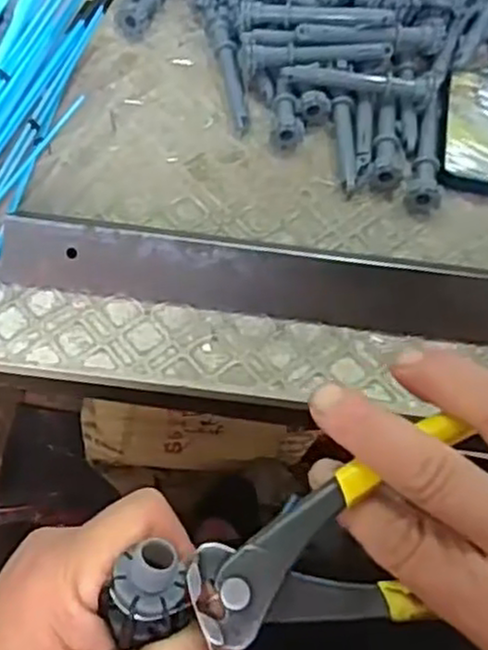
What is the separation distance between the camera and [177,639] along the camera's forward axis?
0.233 m

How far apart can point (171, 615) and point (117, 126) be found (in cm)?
31.2

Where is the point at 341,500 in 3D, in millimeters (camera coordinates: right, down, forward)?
(31, 57, 240)

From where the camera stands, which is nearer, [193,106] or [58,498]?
[193,106]

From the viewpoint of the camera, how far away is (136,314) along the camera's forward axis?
0.383 metres

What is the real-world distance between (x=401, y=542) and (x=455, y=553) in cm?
1.6

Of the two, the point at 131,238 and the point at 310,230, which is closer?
the point at 131,238

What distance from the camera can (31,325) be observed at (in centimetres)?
37.2

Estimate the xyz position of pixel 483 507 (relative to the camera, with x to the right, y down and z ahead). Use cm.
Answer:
(6.7, 5.2, 21.3)

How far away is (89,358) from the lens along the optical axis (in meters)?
0.367

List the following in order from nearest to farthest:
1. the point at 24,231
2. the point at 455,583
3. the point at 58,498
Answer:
1. the point at 455,583
2. the point at 24,231
3. the point at 58,498

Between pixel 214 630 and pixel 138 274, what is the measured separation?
20.7 cm

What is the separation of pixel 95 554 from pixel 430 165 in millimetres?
317

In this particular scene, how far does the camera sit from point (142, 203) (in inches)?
16.61

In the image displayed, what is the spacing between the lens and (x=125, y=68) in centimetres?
47.4

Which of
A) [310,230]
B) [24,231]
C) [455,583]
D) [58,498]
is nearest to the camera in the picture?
[455,583]

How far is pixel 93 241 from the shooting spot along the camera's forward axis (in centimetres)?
37.5

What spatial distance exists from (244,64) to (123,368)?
22.5cm

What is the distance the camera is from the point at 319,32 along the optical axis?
46.7 cm

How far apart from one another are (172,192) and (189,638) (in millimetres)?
267

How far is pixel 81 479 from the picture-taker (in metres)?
1.107

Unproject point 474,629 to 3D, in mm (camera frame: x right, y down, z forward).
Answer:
(65, 87, 214)

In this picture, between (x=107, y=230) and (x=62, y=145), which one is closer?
(x=107, y=230)
